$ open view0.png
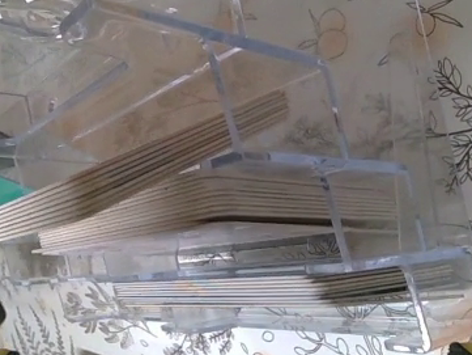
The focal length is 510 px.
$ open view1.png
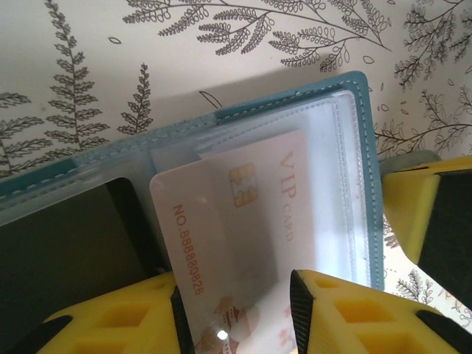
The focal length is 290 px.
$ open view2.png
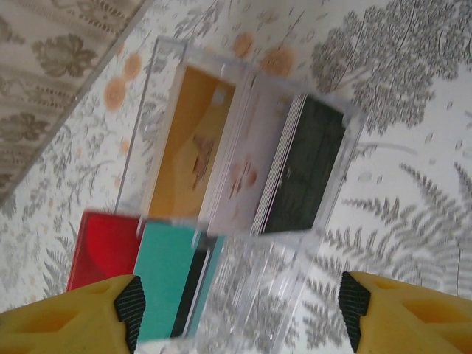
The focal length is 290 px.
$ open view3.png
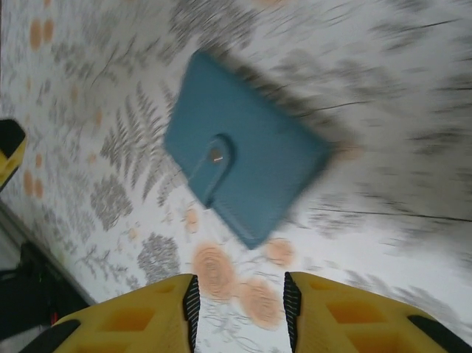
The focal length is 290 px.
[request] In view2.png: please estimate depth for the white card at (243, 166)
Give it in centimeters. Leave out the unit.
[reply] 16
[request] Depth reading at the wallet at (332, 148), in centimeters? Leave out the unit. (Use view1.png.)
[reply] 11
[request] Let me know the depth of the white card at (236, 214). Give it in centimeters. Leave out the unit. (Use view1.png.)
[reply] 8
